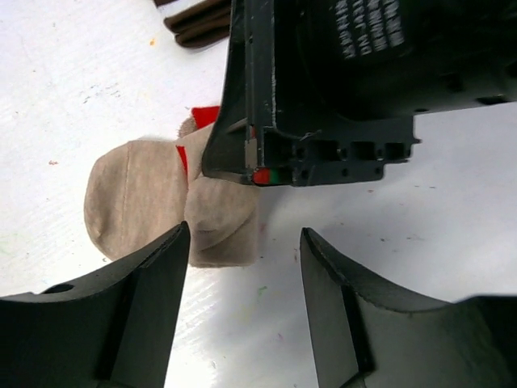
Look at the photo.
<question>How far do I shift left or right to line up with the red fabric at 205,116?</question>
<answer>It comes to 2.9 cm left.</answer>
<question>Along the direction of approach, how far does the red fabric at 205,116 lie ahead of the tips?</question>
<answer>I'd say 8.7 cm.</answer>
